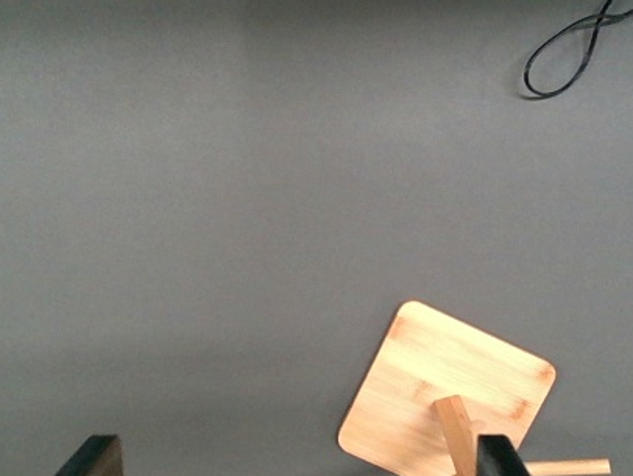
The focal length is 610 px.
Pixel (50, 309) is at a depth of 23.2 inches.
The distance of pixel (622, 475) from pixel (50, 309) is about 22.8 inches.
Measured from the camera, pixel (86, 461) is 5.3 inches away.
